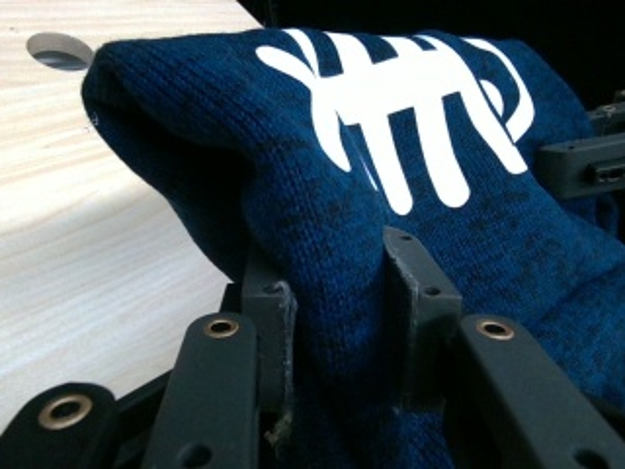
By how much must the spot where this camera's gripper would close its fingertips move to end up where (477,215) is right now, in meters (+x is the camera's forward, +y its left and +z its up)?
(0.016, -0.045, 0.013)

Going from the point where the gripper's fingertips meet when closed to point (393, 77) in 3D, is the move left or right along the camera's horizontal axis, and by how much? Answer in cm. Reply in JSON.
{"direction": "right", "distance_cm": 1.9}

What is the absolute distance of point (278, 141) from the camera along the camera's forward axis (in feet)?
0.251

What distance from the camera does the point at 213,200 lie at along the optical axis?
0.097 m

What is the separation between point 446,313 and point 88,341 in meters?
0.216

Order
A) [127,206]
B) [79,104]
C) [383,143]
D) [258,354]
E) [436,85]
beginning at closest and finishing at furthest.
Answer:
[258,354], [383,143], [436,85], [127,206], [79,104]

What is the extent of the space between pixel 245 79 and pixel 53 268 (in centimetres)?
21.9

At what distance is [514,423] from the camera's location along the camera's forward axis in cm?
5.1

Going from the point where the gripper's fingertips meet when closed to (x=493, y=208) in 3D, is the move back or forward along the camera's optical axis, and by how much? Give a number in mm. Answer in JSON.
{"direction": "forward", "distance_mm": 20}

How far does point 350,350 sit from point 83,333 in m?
0.200

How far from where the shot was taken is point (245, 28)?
1.609 feet

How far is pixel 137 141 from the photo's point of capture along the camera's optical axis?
3.54 inches

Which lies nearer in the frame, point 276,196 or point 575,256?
point 276,196

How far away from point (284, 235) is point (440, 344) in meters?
0.034

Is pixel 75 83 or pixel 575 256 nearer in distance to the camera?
pixel 575 256

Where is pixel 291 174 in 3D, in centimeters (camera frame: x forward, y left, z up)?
(7.8, 0.4, 1.1)

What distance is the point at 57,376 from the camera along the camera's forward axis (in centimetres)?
21.1

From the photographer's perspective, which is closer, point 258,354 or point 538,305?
point 258,354

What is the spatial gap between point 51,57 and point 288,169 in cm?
37.8

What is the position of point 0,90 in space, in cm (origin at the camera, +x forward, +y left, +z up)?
(29.2, 22.3, 10.3)

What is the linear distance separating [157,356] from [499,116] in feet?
0.688

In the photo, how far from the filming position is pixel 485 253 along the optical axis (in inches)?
4.89

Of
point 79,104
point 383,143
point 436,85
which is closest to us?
point 383,143

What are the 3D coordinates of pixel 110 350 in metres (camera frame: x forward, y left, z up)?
(0.229, 0.112, -0.064)

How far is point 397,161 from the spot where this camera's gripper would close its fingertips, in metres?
0.034

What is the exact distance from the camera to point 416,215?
12.0 centimetres

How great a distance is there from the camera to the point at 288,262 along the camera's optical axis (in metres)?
0.080
